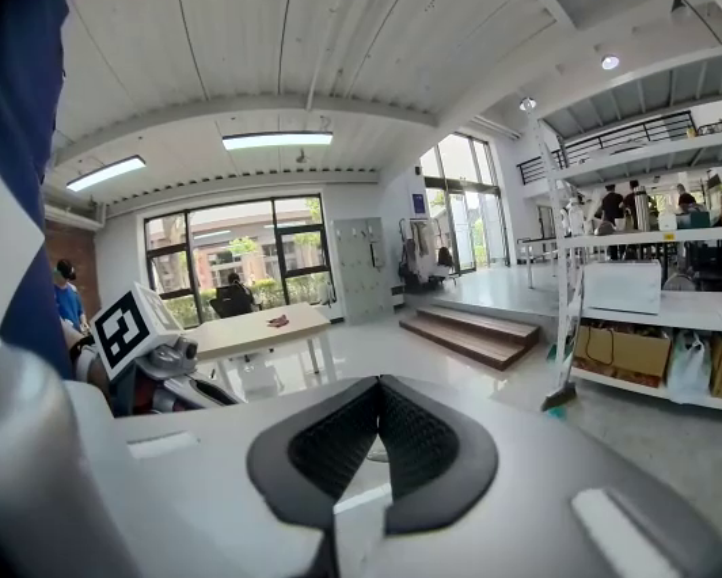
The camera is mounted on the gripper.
Input: whats closer to the camera the spot at pixel (380, 273) or the spot at pixel (247, 148)
Output: spot at pixel (247, 148)
Input: How much farther from the camera is the spot at pixel (383, 289) than the spot at pixel (250, 372), in metres?
Output: 1.29
Input: How far would I have to move to get from the spot at pixel (383, 289) to the spot at pixel (250, 372) in a straight line, in metres?
Output: 2.33
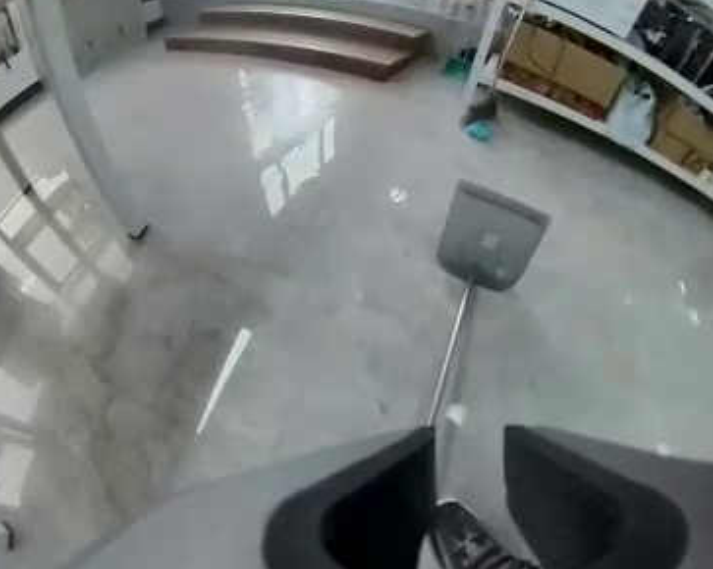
Input: whats closer to the camera the spot at pixel (219, 181) or the spot at pixel (490, 220)
Output: spot at pixel (490, 220)
Input: How much farther from the camera is the spot at pixel (264, 79) than the spot at pixel (517, 544), in metres?
Output: 0.96
Input: How far would I have to move to get from the spot at pixel (490, 220) to the spot at pixel (219, 181) in a straight line, in metres?
Output: 0.82
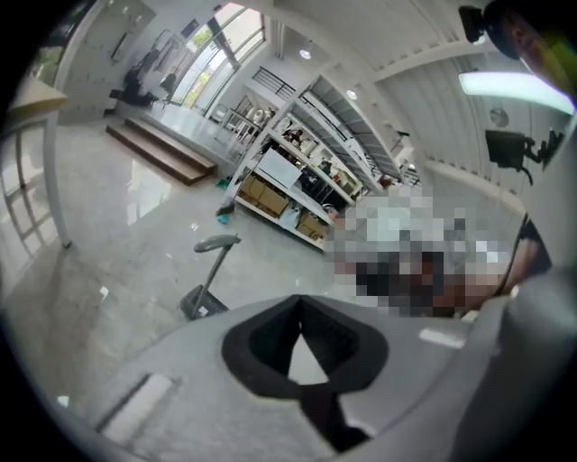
Input: whats closer to the camera the spot at pixel (178, 291) or the spot at pixel (370, 125)
Output: spot at pixel (178, 291)
Input: How far would I have to move to get from the spot at pixel (277, 192) to the spot at pixel (314, 130) in a straight line, in metres?
Output: 1.09
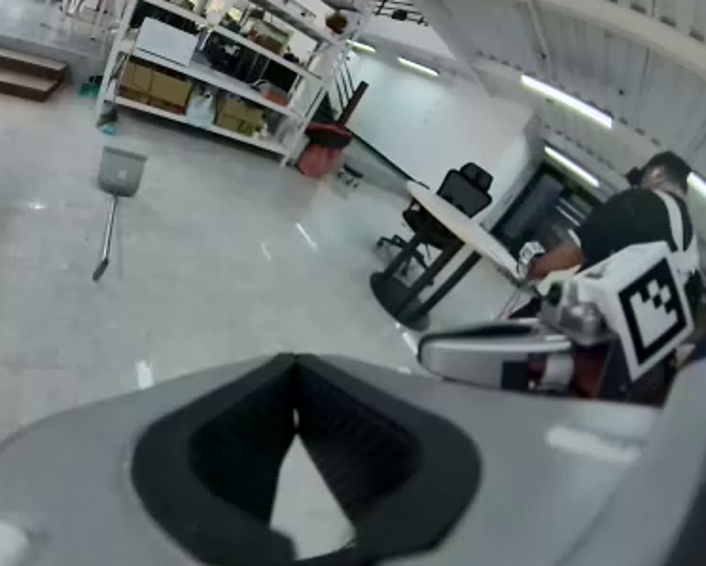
Input: whats closer to the camera the spot at pixel (201, 224) or the spot at pixel (326, 169)
Output: spot at pixel (201, 224)
Input: How far would I have to move to get from the spot at pixel (201, 224) to the spot at pixel (494, 146) in a straight line, in metres?
Output: 5.67
